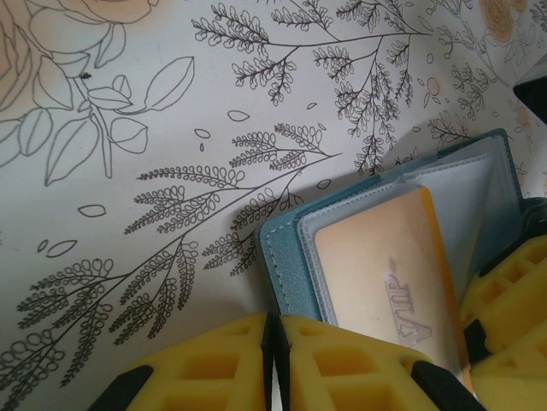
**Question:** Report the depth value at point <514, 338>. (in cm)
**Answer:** 12.3

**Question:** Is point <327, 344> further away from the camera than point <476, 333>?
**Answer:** No.

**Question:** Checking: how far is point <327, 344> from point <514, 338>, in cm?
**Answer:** 9.7

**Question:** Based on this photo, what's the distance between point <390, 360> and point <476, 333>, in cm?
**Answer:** 9.0

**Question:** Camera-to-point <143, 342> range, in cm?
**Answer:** 8.0

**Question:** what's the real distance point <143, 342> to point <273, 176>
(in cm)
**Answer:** 5.8

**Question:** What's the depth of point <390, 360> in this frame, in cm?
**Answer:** 6.3

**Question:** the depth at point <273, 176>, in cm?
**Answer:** 10.4

